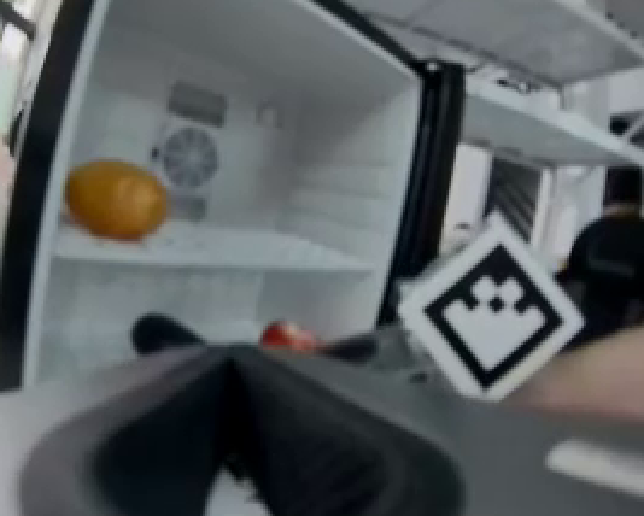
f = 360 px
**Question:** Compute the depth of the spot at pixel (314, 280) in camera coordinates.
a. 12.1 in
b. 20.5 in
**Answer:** b.

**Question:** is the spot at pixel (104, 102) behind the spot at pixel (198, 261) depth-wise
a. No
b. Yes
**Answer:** b.

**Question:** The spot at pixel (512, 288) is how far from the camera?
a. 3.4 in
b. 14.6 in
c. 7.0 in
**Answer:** c.

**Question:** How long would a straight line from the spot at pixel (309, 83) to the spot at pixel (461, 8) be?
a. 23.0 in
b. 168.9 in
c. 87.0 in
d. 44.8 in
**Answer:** d.

